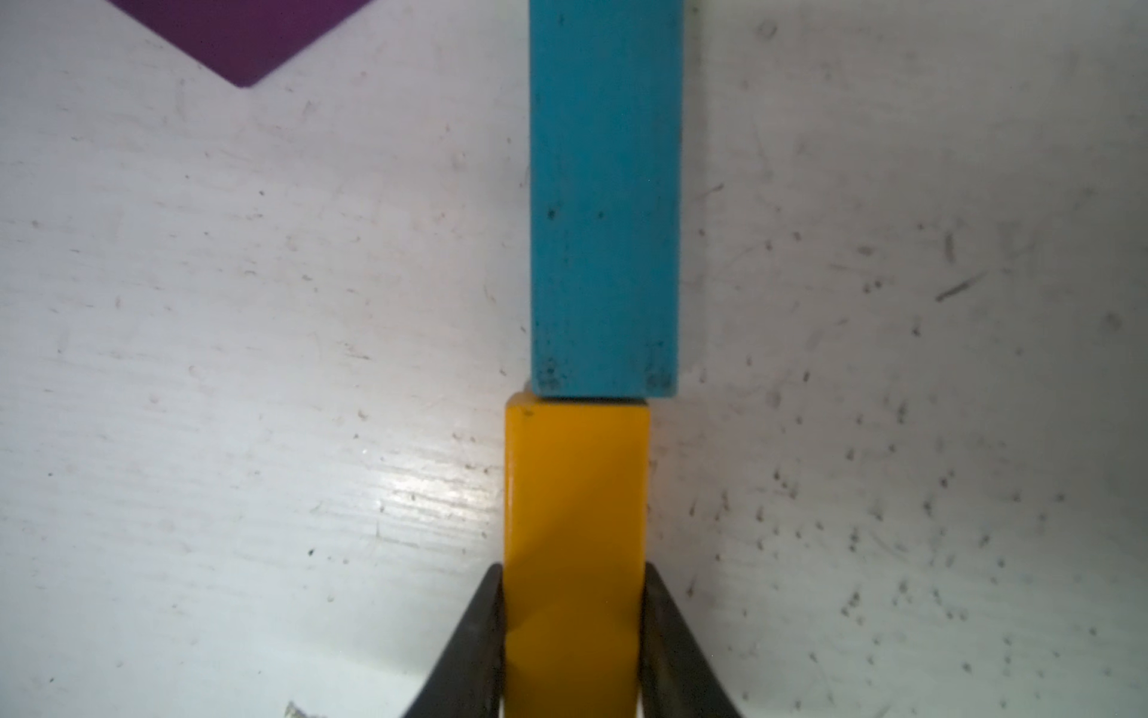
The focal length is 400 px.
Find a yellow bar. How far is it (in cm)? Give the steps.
Pixel: (575, 486)
Edge pixels: (503, 554), (644, 558)
Apparent size = sqrt((644 - 503)^2 + (558 - 554)^2) = 141 px
Real size ≈ 2.9 cm
Depth = focal length * real size / apparent size = 400 * 2.9 / 141 = 8.2 cm
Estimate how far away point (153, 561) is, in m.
0.107
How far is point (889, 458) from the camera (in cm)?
9.2
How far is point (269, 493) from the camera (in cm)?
10.3
